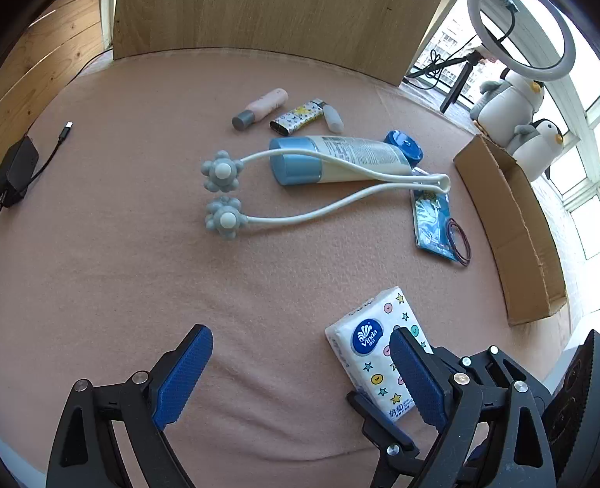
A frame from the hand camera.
Between point [255, 380] and point [483, 201], the one more in the foreground is point [255, 380].
From the lens, point [287, 63] is about 29.6 centimetres away.
Measured point to point, point [483, 201] and point [287, 63] are 34.7 centimetres apart.
In this image, the depth of point [352, 436] is roughly 11.9 centimetres.
